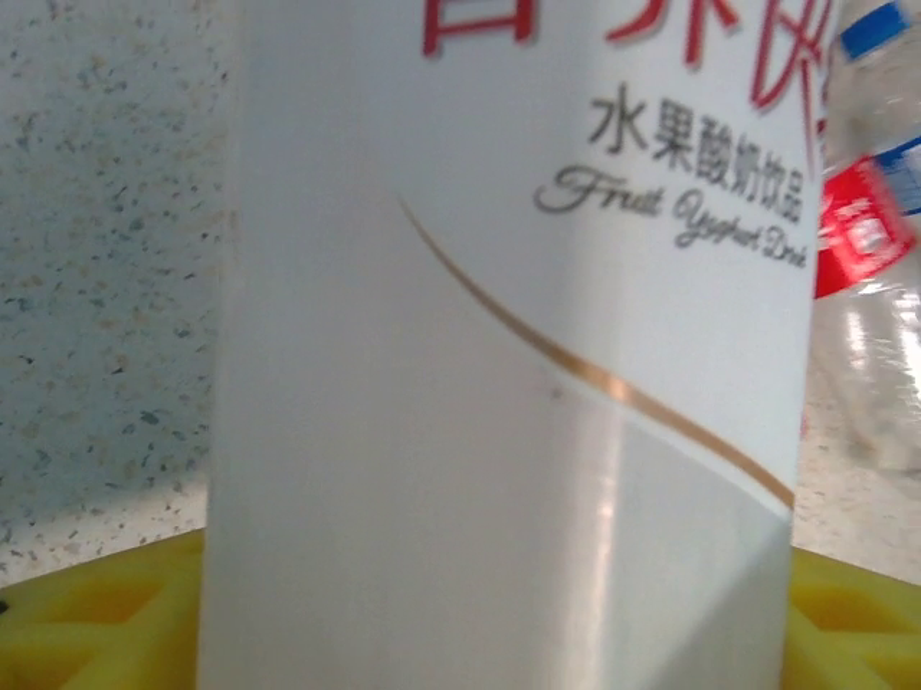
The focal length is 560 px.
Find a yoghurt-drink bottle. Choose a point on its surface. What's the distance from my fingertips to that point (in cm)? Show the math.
Where the fingertips would meet: at (468, 549), depth ≈ 9.3 cm
Yoghurt-drink bottle: at (520, 281), depth ≈ 3.9 cm
Forward = object depth - fingertip depth = 3.9 - 9.3 = -5.4 cm
Right of the fingertips ≈ 0.3 cm
Down from the fingertips ≈ -3.9 cm
Total distance = sqrt(forward^2 + right^2 + down^2) = sqrt((-5.4)^2 + 0.3^2 + (-3.9)^2) = 6.7 cm
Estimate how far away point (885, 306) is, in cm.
23.9
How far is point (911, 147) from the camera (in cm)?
30.7
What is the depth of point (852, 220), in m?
0.228
